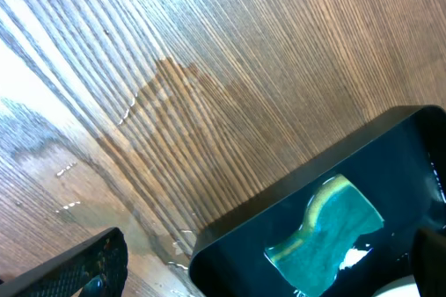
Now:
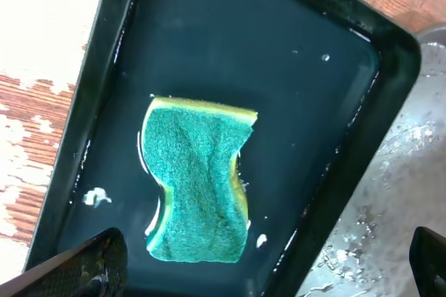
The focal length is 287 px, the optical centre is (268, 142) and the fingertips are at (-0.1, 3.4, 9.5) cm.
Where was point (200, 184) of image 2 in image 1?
[331, 239]
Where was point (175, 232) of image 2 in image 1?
[298, 258]
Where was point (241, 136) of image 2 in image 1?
[374, 227]
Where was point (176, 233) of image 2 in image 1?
[298, 259]
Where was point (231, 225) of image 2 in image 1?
[326, 274]
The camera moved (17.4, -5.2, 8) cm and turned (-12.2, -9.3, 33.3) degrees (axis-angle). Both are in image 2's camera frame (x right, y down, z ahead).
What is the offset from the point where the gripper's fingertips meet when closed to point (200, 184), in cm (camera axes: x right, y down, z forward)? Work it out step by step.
Same point in image 1: (331, 239)
Lens distortion: small
With the camera's turn undone = (331, 239) rotated by (12.2, 9.3, -33.3) degrees = (404, 117)
Shift in x = 404 - 200 = 204 px
Pixels from centre = 404 - 268 = 136 px
Depth = (focal length × move right - pixels from centre × move ahead) / shift = (287 × 17.4 - 136 × 8) / 204 = (4993.8 - 1088) / 204 = 3905.8 / 204 = 19.1 cm
Right of the camera = (x - centre x) × depth / focal length = (200 - 268) × 19.1 / 287 = -4.5 cm
Down from the camera = (y - centre y) × depth / focal length = (184 - 142) × 19.1 / 287 = 2.8 cm
Offset = (right, down, depth) - fingertips = (-4.5, 2.8, 19.1) - (-0.1, 3.4, 9.5) = (-4.4, -0.6, 9.6) cm
Between the fingers? no
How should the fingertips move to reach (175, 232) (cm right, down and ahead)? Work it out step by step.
Same point in image 1: (298, 258)
Lens distortion: small
With the camera's turn undone = (298, 258) rotated by (12.2, 9.3, -33.3) degrees = (383, 151)
Shift in x = 383 - 175 = 208 px
Pixels from centre = 383 - 268 = 115 px
Depth = (focal length × move right - pixels from centre × move ahead) / shift = (287 × 17.4 - 115 × 8) / 208 = (4993.8 - 920) / 208 = 4073.8 / 208 = 19.6 cm
Right of the camera = (x - centre x) × depth / focal length = (175 - 268) × 19.6 / 287 = -6.4 cm
Down from the camera = (y - centre y) × depth / focal length = (232 - 142) × 19.6 / 287 = 6.1 cm
Offset = (right, down, depth) - fingertips = (-6.4, 6.1, 19.6) - (-0.1, 3.4, 9.5) = (-6.3, 2.7, 10.1) cm
Between the fingers? no
